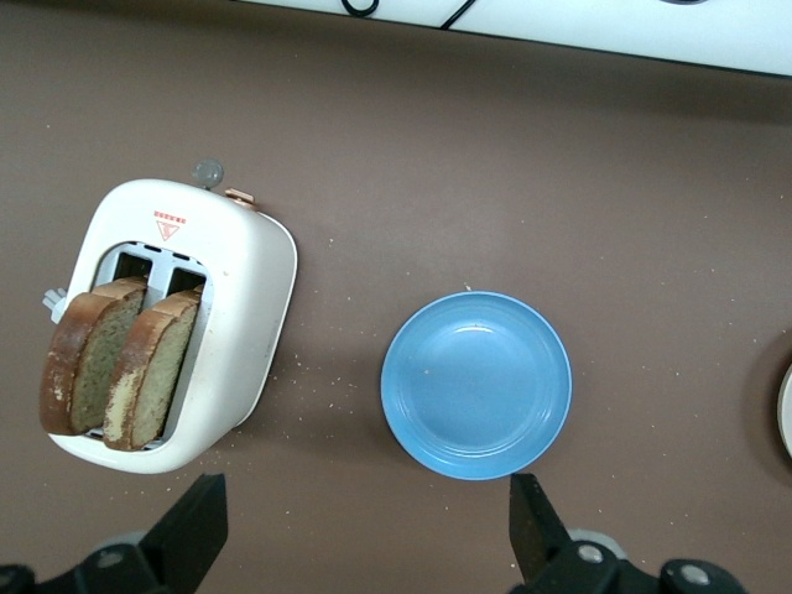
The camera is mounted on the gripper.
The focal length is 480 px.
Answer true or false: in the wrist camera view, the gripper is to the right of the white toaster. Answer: True
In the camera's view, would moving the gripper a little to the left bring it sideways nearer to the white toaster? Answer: Yes
